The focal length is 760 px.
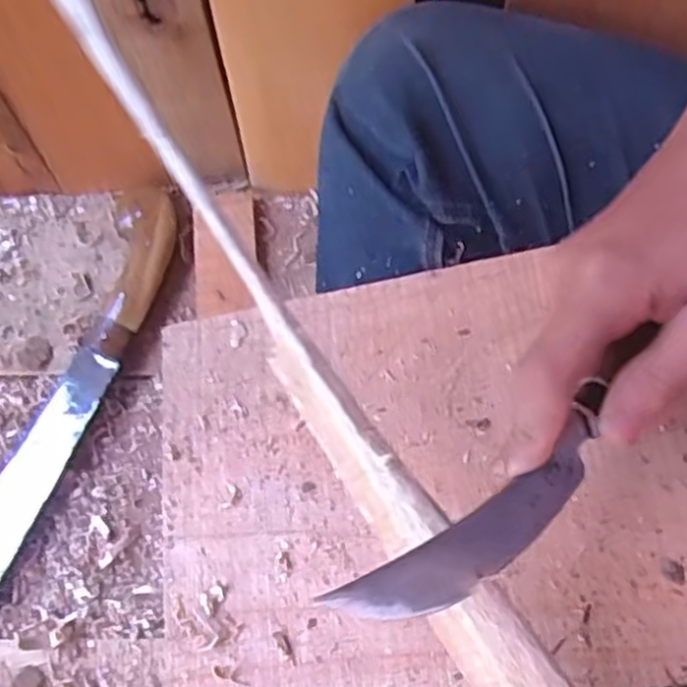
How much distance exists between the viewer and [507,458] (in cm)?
24.4

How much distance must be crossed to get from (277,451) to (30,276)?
12.97 inches

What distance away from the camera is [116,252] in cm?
59.9

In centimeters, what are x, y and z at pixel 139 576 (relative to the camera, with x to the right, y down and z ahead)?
(-13.6, 15.8, 50.1)

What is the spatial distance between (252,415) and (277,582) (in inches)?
3.25

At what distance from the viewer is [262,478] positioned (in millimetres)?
353

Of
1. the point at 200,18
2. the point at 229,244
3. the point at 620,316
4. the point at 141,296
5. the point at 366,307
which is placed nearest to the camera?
the point at 620,316

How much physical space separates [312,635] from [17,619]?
0.271 metres

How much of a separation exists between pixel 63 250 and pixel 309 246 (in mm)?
189

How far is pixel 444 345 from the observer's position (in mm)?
362

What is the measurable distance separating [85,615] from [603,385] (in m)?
0.383

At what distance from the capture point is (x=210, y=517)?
351 millimetres

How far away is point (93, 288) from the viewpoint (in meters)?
0.591

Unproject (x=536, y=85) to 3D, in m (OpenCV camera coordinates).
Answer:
(0.098, -0.128, 0.401)

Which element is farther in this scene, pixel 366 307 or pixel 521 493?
pixel 366 307

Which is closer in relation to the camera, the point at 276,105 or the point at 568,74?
the point at 568,74

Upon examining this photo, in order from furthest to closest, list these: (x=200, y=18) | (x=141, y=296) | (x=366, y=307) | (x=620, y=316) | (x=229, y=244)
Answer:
1. (x=141, y=296)
2. (x=200, y=18)
3. (x=366, y=307)
4. (x=229, y=244)
5. (x=620, y=316)

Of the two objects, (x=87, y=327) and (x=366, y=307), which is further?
(x=87, y=327)

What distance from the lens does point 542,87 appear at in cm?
40.0

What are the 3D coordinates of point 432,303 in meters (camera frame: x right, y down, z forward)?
(0.044, -0.018, 0.374)

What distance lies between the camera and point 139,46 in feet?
1.613

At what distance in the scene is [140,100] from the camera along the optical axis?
0.273 m

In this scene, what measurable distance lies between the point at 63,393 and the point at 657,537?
16.00 inches
